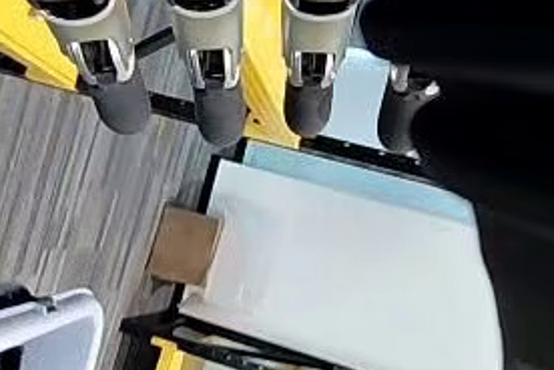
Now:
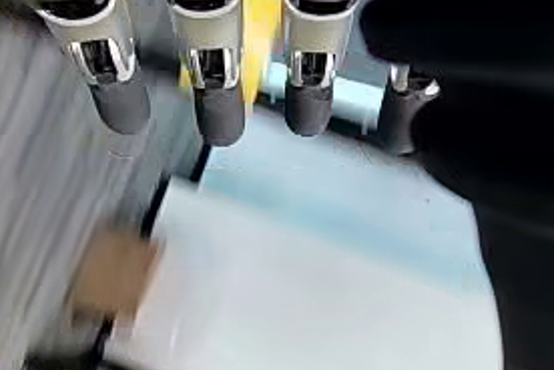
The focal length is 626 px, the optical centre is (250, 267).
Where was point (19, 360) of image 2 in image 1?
[115, 327]
